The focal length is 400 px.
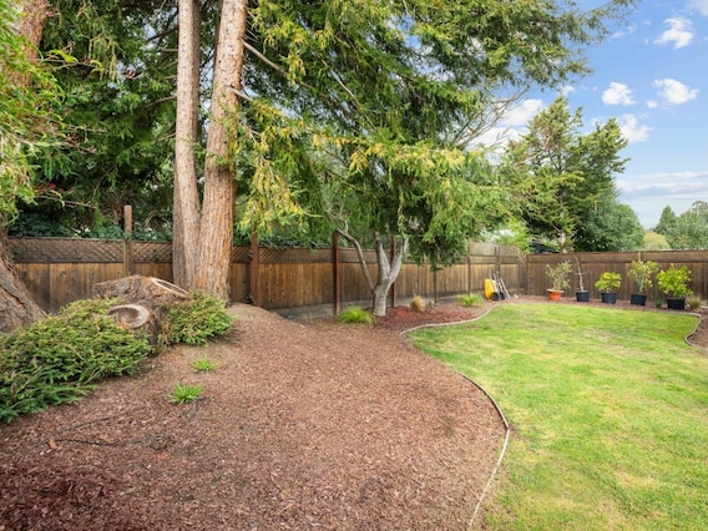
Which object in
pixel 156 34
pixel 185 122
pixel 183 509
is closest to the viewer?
pixel 183 509

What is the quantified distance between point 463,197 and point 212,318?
10.5 feet

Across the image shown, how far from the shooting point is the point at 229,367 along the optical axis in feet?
11.7

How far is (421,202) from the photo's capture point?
19.3ft

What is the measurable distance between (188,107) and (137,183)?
7.68ft

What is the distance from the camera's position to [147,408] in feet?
9.16

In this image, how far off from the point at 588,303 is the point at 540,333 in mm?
6081

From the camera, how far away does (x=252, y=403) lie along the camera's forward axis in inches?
120

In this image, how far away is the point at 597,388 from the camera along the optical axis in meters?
4.29

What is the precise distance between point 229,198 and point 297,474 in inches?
146

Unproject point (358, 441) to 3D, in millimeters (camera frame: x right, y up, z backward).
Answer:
(35, -1235, -2802)

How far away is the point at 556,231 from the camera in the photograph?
18.5 metres

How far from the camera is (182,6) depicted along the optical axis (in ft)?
17.4

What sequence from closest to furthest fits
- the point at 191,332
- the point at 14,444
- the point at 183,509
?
the point at 183,509 < the point at 14,444 < the point at 191,332

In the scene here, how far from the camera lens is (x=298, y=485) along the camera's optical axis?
2249mm

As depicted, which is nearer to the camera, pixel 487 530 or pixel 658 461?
pixel 487 530

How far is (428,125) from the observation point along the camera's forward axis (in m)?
6.28

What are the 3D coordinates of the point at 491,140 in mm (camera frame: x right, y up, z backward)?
(3143, 2852, -8960)

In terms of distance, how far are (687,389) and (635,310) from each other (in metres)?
7.21

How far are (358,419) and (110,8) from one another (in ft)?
19.7

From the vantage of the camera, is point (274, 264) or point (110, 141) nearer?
point (110, 141)

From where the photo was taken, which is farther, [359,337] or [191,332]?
[359,337]

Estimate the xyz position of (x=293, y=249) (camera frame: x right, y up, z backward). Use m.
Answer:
(-1.13, 0.30, -7.59)
